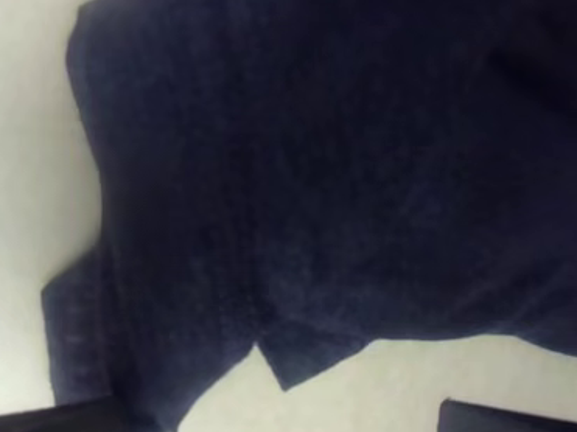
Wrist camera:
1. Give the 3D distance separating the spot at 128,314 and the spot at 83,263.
18 mm
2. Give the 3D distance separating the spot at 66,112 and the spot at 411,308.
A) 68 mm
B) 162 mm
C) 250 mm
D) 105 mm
D
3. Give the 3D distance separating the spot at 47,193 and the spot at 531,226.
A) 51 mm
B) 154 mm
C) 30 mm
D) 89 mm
B
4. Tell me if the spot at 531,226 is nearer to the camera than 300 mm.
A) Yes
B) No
A
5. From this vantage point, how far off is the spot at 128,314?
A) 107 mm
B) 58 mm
A
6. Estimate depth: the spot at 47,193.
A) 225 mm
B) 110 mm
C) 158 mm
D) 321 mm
B
